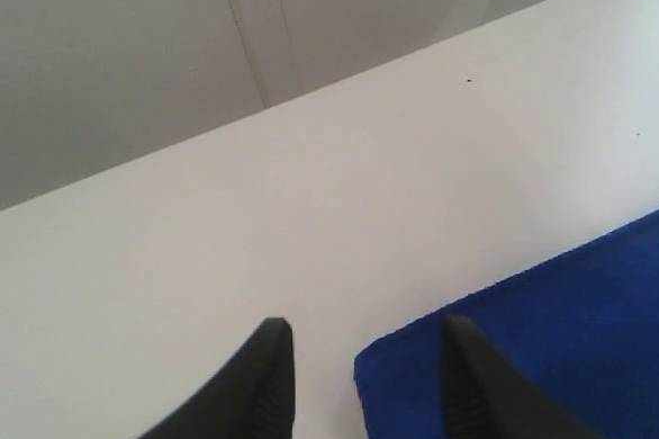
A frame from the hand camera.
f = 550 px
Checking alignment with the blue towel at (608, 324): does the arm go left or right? Pretty sure it's right.
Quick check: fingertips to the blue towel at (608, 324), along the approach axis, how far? That'd be 3.6 in.
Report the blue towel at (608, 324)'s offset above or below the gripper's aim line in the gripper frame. Move the gripper 1.9 in down.
